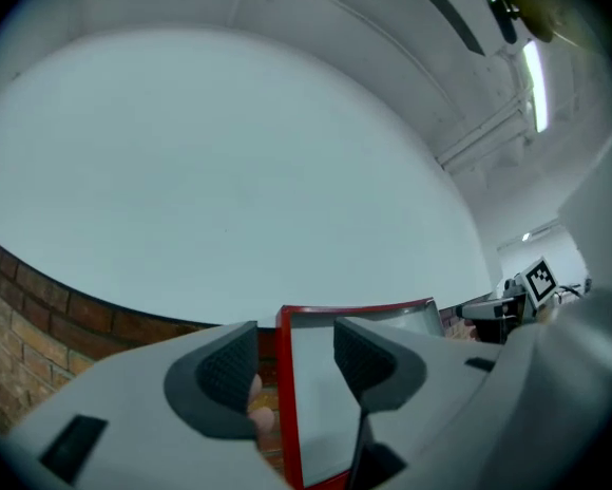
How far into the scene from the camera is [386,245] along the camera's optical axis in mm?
323

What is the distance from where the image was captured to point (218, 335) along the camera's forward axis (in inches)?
3.12

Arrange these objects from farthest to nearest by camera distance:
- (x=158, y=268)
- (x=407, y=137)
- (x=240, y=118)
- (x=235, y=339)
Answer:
(x=407, y=137) → (x=240, y=118) → (x=158, y=268) → (x=235, y=339)

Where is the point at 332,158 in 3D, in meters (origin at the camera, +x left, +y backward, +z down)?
(-0.062, -0.332, -0.194)

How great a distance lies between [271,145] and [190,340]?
30.3 cm

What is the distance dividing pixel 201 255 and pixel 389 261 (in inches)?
13.04

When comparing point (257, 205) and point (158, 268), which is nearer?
point (158, 268)

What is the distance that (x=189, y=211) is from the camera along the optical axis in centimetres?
16.1

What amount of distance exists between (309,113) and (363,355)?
0.514m

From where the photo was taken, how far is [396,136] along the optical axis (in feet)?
2.407

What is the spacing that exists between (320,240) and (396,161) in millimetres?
573

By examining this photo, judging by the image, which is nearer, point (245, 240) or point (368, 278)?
point (245, 240)

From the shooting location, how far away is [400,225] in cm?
38.4

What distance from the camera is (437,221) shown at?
0.585m

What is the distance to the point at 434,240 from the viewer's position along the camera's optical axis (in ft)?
1.621

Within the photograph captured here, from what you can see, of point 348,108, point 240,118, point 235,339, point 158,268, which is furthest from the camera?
point 348,108

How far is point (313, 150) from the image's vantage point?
12.19 inches

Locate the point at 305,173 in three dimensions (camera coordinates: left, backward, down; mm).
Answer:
(0, -273, -129)

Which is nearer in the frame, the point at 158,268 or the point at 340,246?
the point at 158,268

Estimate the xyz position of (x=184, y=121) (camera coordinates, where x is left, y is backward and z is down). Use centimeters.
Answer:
(20.5, -18.5, -21.0)

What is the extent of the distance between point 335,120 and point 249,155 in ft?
1.184

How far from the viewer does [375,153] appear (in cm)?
46.6

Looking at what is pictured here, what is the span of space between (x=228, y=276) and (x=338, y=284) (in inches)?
6.00
